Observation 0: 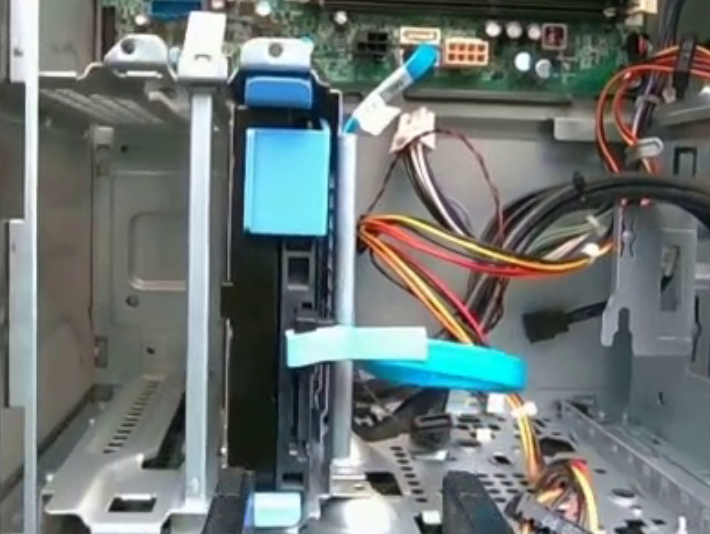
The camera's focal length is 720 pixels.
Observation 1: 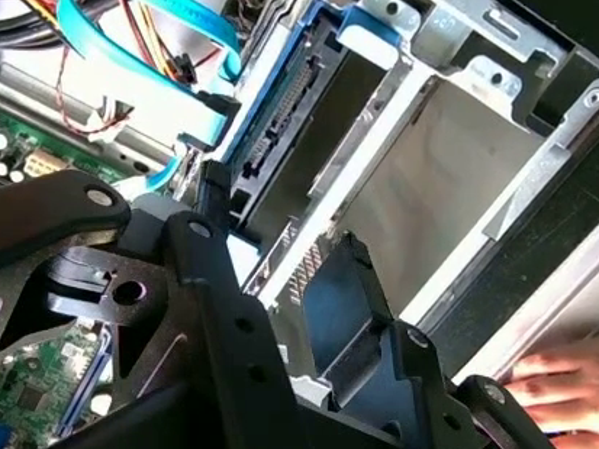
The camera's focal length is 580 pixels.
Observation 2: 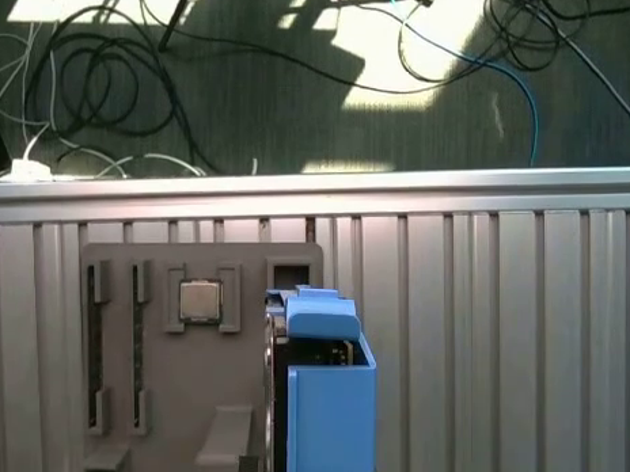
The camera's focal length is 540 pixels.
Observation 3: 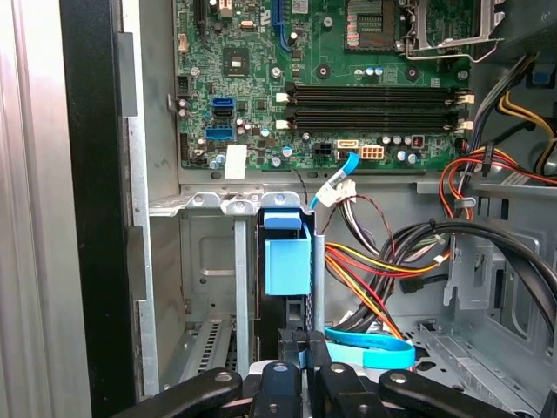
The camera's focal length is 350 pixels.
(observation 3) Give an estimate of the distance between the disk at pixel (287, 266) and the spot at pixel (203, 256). 170 mm
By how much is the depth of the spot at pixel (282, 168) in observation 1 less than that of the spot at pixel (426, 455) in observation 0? 109 mm
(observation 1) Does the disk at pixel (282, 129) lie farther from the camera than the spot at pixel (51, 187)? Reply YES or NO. YES
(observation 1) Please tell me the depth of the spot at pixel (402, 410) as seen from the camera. 99 mm
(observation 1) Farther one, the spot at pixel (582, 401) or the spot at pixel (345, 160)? the spot at pixel (582, 401)
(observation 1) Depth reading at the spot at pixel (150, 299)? 108 mm
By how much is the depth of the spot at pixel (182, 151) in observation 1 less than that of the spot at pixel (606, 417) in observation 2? 226 mm
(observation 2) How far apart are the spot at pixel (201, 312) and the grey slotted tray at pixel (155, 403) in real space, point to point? 92 mm
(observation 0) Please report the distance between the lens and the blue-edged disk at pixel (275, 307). 185 mm
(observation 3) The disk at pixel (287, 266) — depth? 157 mm
